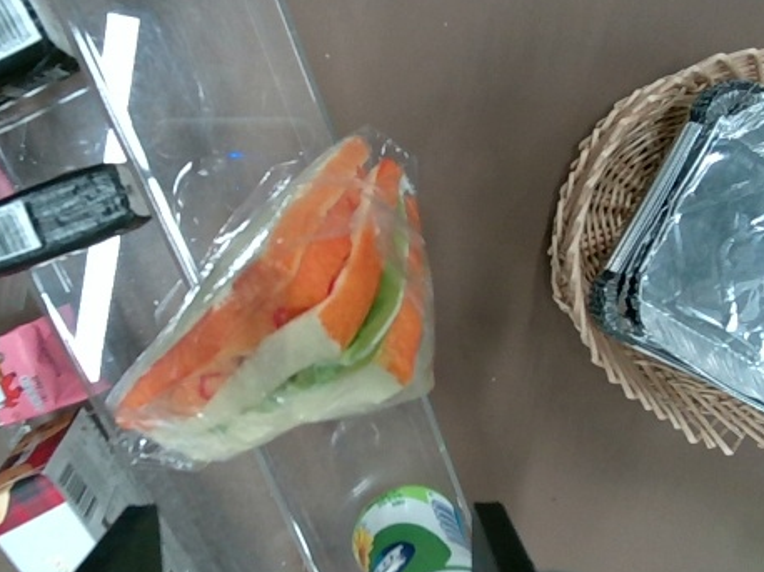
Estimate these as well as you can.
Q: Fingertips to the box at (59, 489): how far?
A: Roughly 21.8 centimeters.
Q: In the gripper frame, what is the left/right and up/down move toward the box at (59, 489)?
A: 14.1 centimeters left, 6.2 centimeters down.
